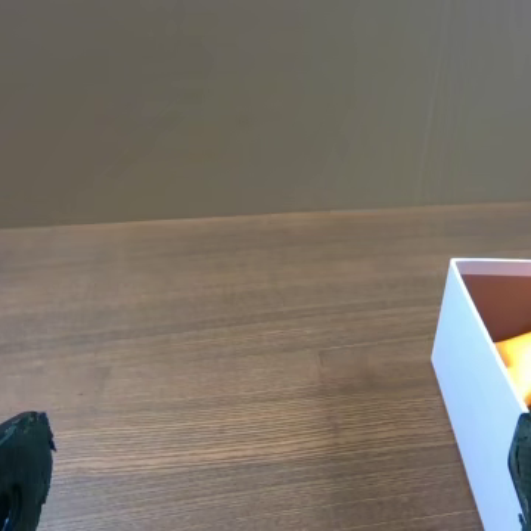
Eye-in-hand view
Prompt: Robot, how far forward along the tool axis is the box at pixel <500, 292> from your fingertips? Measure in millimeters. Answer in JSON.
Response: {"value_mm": 227}

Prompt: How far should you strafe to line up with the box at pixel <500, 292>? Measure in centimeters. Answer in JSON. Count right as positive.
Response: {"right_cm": 15.4}

